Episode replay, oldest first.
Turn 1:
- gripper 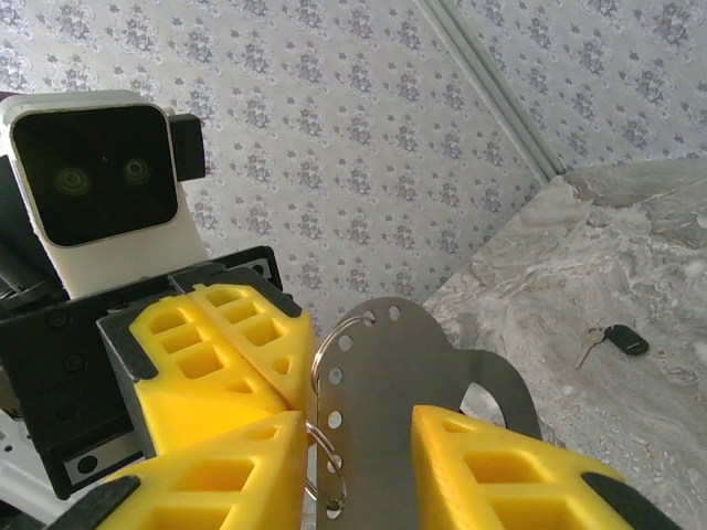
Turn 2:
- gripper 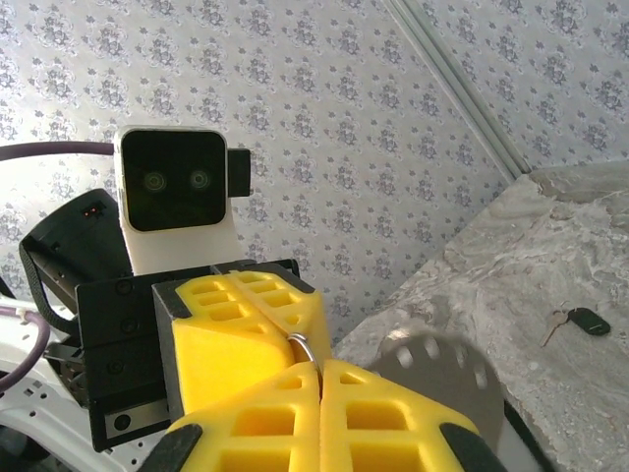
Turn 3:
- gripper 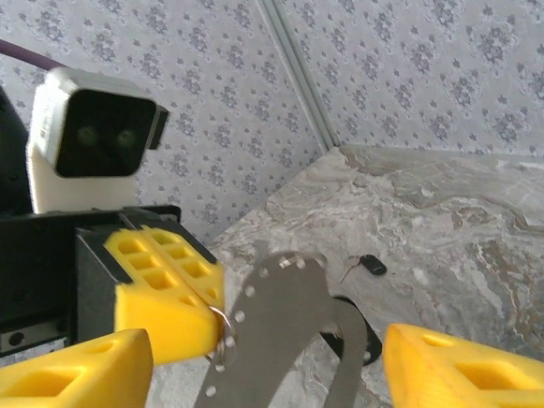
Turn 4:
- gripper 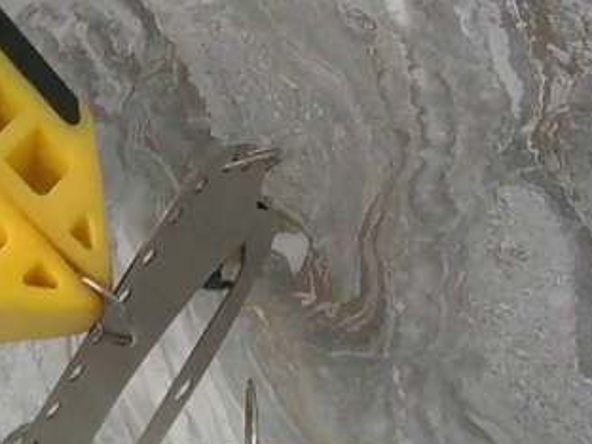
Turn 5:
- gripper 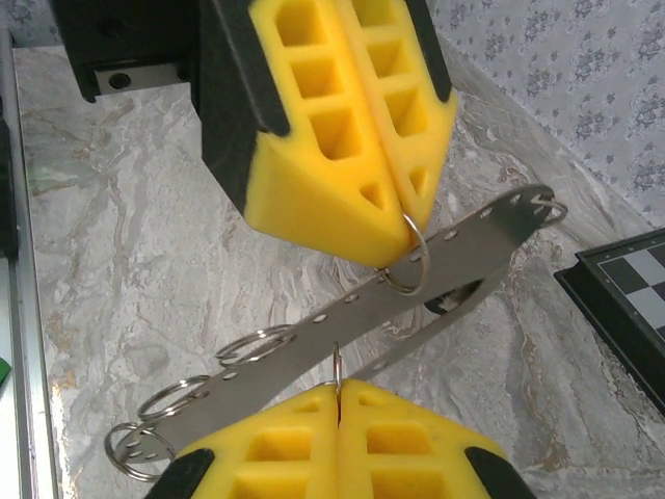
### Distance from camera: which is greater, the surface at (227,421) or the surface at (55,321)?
The surface at (55,321)

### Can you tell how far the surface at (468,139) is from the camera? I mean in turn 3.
Approximately 63.5cm

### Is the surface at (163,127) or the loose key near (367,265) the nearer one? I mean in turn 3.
The surface at (163,127)

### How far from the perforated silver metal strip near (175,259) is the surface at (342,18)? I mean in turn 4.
Approximately 31.1cm

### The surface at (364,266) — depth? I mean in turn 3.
Approximately 50.3cm

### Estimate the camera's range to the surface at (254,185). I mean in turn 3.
Approximately 87.1cm

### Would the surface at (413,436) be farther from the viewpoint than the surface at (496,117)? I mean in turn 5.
No

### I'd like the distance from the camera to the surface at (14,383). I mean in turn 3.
Approximately 6.5cm

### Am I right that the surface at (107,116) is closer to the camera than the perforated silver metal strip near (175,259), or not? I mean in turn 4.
No

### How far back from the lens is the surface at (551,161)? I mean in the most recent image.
Approximately 60.2cm

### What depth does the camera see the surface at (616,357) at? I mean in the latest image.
Approximately 41.2cm

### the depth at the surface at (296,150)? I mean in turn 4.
Approximately 39.0cm

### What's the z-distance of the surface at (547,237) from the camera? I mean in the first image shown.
Approximately 64.1cm

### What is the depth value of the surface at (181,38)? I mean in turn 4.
Approximately 42.7cm

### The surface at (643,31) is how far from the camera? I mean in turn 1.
Approximately 51.0cm

